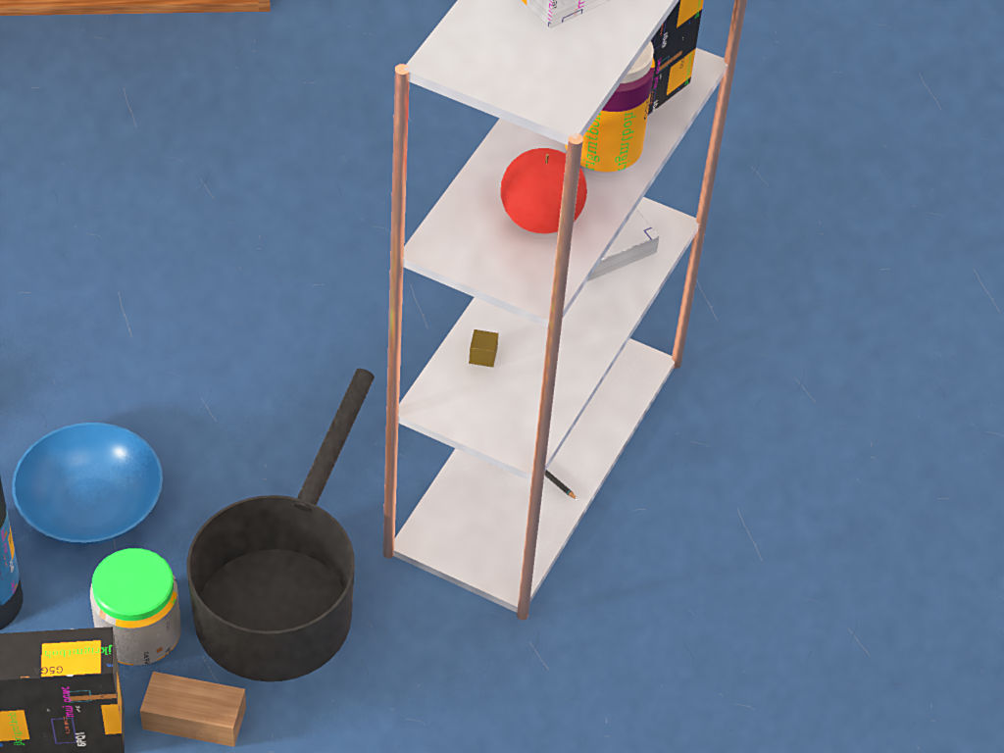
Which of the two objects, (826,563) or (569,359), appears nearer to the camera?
(569,359)

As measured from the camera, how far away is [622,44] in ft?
6.430

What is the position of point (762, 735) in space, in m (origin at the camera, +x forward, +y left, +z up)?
(2.361, -0.266, -0.367)

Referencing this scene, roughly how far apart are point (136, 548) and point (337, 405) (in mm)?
343

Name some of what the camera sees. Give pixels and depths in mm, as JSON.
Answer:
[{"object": "bowl", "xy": [87, 483], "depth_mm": 2508}, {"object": "block", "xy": [483, 348], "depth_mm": 2314}]

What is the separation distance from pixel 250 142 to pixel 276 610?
690mm

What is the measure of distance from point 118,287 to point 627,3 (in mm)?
918

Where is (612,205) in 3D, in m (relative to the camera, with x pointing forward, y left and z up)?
(2.162, -0.103, 0.160)

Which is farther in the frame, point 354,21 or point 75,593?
point 354,21

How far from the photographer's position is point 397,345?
2.198m

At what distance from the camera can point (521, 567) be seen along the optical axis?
8.078 feet

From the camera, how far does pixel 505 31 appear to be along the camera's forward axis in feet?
6.437

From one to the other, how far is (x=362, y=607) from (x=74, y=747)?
13.25 inches

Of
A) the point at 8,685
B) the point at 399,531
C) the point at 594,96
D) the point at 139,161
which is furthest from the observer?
the point at 139,161

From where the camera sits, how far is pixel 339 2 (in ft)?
9.908

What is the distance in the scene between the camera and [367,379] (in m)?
2.470

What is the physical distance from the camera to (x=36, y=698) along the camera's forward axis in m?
2.207

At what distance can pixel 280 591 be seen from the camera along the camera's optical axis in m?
2.434
